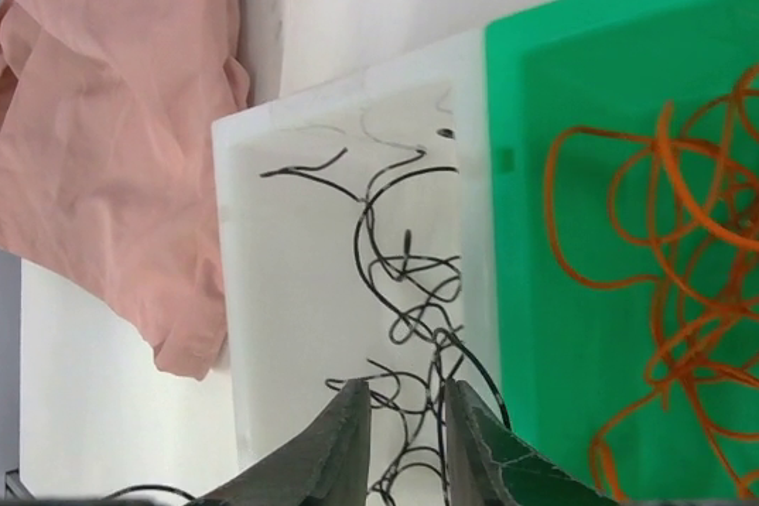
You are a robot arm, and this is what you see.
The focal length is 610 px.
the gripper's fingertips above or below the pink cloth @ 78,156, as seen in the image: below
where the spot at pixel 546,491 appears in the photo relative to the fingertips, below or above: below
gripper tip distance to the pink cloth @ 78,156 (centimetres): 38.5
